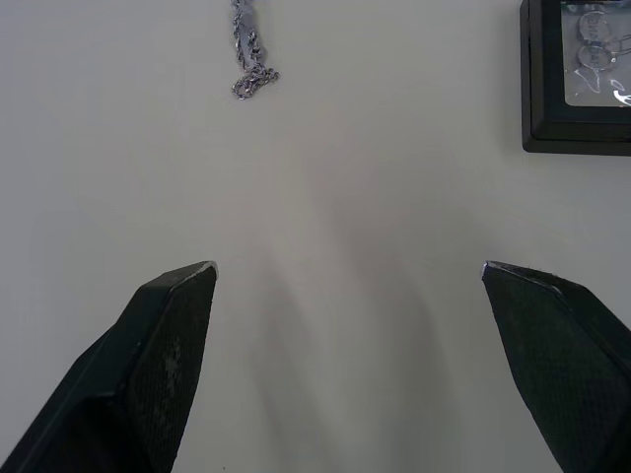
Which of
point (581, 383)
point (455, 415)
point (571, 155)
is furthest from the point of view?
point (571, 155)

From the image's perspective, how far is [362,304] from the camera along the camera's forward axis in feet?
0.449

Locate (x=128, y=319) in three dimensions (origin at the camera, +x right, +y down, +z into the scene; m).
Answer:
(-0.031, 0.014, 0.065)

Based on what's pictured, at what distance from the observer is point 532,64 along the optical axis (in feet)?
0.469

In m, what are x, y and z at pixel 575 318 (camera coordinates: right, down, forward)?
(0.044, 0.014, 0.066)

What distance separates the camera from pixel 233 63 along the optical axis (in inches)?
7.06

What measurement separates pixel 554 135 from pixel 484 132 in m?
0.024

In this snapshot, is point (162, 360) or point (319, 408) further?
point (319, 408)

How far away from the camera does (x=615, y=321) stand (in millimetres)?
65

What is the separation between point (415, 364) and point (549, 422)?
5.7cm

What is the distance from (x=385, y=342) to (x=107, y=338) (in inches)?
3.64

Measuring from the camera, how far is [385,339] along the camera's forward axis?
13.2 centimetres

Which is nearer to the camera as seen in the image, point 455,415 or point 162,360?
point 162,360

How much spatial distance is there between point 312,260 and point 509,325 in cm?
7.4

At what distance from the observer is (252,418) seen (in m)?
0.130

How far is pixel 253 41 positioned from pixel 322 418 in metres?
0.162

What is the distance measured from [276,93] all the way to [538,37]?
10.4 cm

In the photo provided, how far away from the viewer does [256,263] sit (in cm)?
14.7

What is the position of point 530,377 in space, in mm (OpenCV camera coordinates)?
(44, 29, 78)

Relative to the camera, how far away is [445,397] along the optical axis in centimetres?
12.1

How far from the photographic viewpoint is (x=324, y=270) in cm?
14.3

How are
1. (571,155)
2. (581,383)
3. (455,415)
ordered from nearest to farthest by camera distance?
(581,383) → (455,415) → (571,155)

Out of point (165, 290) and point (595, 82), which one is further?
point (595, 82)
